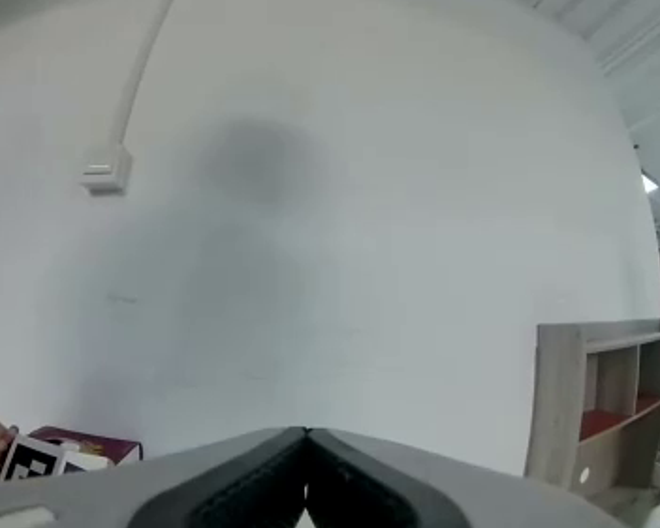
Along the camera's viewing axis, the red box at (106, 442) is 37 centimeters out.
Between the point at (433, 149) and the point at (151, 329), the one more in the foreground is the point at (151, 329).
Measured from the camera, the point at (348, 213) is 55 centimeters away.
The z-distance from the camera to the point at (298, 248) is 52 centimeters.
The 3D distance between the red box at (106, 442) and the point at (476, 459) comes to 75 centimeters.
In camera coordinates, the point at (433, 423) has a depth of 50 centimeters.
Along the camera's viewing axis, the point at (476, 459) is 50 centimeters out.
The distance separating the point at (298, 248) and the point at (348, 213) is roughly 12 centimeters.
